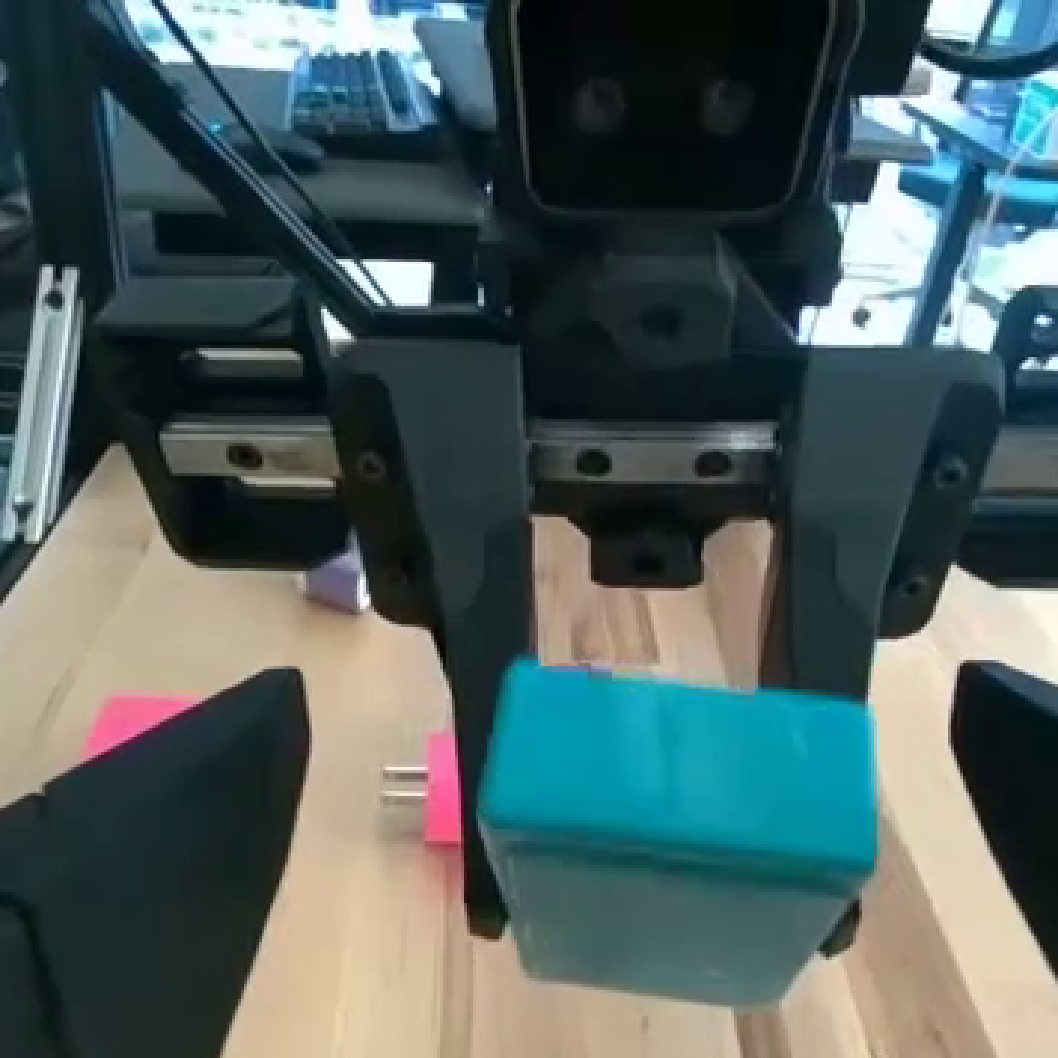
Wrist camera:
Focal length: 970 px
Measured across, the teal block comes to 3.5 cm.
